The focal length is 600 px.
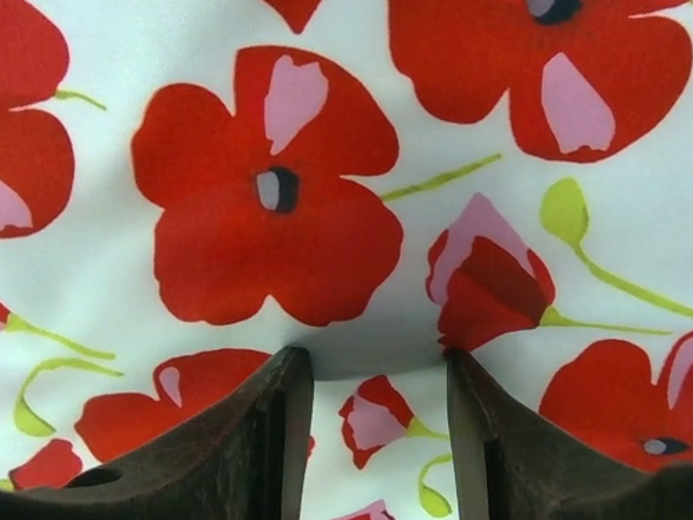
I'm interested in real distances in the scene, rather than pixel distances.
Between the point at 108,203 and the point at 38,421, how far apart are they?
0.224ft

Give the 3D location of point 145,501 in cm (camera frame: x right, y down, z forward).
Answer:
(-1.9, 2.3, 5.9)

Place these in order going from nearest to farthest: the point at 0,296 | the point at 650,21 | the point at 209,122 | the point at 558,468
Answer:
1. the point at 558,468
2. the point at 650,21
3. the point at 209,122
4. the point at 0,296

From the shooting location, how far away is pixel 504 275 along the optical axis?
5.26 inches

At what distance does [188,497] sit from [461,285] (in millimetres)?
84

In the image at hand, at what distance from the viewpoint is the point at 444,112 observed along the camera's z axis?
0.395 feet

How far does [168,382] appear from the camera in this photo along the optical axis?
0.154 metres

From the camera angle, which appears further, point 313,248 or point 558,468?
point 313,248

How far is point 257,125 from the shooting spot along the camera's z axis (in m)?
0.127

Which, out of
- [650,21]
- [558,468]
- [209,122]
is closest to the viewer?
[558,468]

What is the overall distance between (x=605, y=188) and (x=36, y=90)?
0.119 metres

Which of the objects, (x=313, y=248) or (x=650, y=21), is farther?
(x=313, y=248)

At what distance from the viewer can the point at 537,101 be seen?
117mm

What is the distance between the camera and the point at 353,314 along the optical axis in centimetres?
14.2

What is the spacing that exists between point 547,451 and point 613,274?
0.212 feet

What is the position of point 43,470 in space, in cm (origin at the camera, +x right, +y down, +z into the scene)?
(-8.4, 5.9, 17.1)

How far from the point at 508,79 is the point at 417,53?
18mm

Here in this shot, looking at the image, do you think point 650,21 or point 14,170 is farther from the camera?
point 14,170

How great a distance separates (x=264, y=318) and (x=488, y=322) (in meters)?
0.053

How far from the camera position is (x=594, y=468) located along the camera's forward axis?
7.2 cm

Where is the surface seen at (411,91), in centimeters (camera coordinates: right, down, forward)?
(1.3, -3.3, 11.9)

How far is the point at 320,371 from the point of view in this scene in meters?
0.150

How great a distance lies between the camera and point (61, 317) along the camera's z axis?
15.0cm
